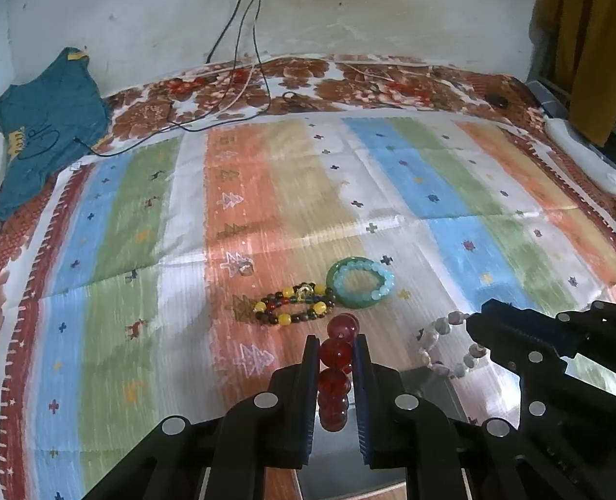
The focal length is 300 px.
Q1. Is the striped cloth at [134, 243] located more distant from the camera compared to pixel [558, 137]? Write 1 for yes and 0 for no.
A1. 0

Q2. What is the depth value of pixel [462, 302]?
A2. About 33.8 cm.

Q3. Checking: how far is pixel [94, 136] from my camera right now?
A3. The depth is 62.6 cm.

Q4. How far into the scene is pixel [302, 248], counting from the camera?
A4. Approximately 39.6 cm.

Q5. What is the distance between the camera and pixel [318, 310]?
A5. Approximately 32.0 cm.

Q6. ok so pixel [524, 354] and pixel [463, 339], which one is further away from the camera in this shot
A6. Pixel [463, 339] sits farther back.

